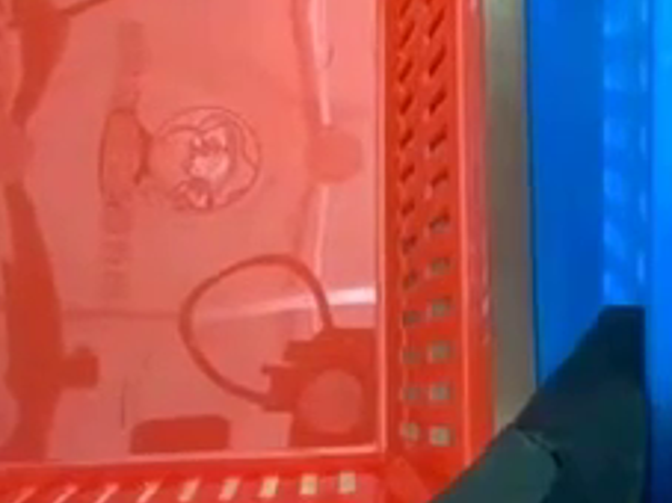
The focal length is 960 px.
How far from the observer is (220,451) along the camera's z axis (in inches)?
7.63

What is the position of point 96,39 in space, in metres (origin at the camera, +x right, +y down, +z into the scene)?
(-0.047, -0.043, 0.207)

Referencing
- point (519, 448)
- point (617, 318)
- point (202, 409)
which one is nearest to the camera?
point (519, 448)

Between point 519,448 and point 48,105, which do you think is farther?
point 48,105

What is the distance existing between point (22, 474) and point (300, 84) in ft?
0.293

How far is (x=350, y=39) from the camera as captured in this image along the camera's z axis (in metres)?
0.205

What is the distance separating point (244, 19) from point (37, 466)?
0.094 m

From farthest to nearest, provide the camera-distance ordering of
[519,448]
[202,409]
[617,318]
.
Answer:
1. [202,409]
2. [617,318]
3. [519,448]

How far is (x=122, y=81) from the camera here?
20.6 centimetres

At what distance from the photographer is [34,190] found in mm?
203

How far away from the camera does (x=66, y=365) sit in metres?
0.197

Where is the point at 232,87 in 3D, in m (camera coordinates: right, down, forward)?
(-0.020, -0.034, 0.205)

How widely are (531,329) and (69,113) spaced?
0.103 metres

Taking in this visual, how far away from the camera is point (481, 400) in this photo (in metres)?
0.142

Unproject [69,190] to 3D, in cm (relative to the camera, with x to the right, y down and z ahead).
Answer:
(-5.0, -1.2, 20.3)

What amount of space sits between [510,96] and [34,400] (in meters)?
0.111

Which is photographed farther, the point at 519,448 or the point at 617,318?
the point at 617,318

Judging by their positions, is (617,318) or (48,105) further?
(48,105)

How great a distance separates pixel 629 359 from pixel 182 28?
146 mm

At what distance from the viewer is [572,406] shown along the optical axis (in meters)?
0.076

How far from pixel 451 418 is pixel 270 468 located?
0.170ft

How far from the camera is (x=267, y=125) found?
20.4 centimetres

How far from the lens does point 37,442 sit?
0.641 feet
